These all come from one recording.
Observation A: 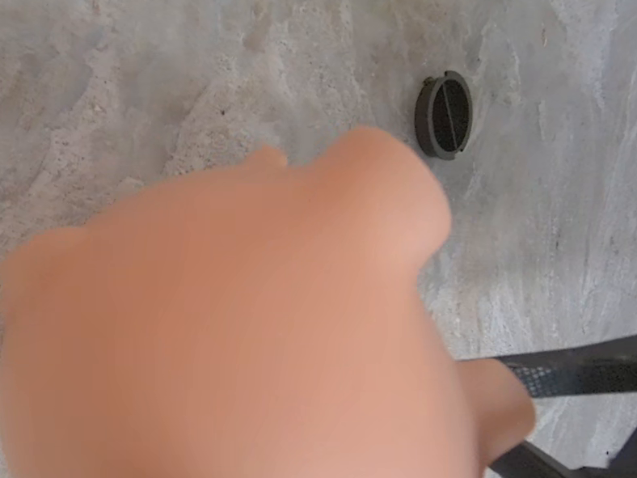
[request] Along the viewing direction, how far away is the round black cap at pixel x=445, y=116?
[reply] Close to 28.8 cm.
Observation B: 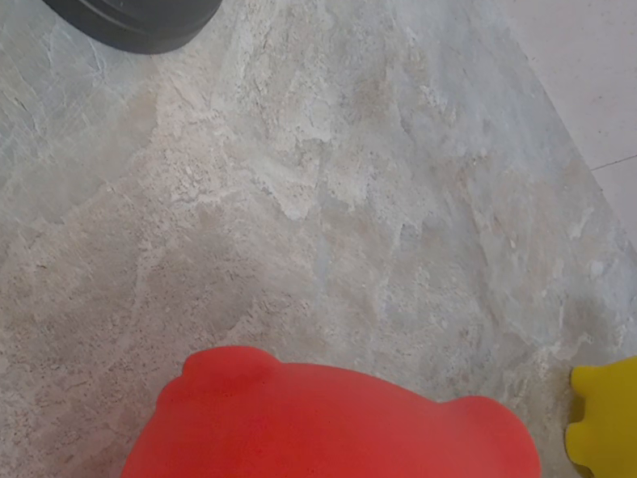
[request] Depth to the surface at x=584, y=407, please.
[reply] Approximately 45.6 cm.
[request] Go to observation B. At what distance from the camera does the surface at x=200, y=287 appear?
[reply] Close to 20.2 cm.
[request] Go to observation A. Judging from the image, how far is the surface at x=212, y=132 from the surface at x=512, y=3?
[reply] roughly 21.1 cm
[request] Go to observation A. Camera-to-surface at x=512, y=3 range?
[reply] 34.1 cm or so.
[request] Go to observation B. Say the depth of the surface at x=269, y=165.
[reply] About 24.8 cm from the camera.
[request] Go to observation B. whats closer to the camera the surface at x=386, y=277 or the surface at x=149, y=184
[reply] the surface at x=149, y=184
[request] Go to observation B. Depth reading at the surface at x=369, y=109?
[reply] 32.2 cm, roughly.
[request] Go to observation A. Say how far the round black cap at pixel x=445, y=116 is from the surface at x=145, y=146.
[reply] About 16.1 cm, straight-line.
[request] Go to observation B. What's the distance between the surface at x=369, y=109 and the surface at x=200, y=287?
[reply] Approximately 15.9 cm.
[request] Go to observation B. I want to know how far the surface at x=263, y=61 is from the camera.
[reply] 25.8 cm, roughly.
